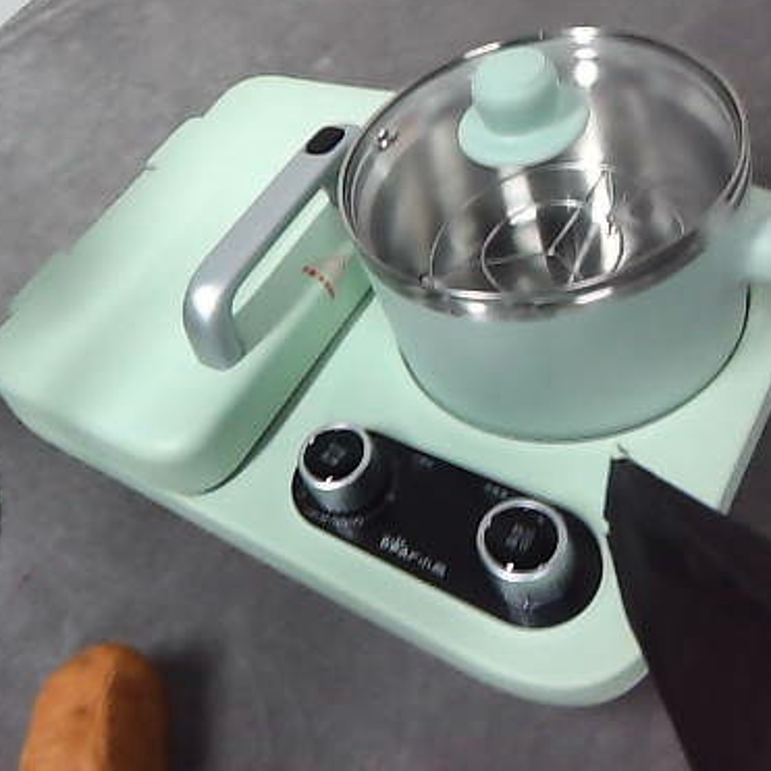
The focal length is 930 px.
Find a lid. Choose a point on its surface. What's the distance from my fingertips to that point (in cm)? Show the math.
Where the fingertips would meet: pixel (309, 494), depth ≈ 12.3 cm
Lid: pixel (466, 208), depth ≈ 40.2 cm
Forward = object depth − fingertip depth = 40.2 − 12.3 = 27.9 cm
Right of the fingertips ≈ 7.0 cm
Down from the fingertips ≈ -5.6 cm
Distance = √(forward² + right² + down²) = √(27.9² + 7.0² + (-5.6)²) = 29.3 cm
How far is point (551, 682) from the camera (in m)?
0.325
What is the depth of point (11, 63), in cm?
93.8
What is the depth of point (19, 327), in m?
0.493
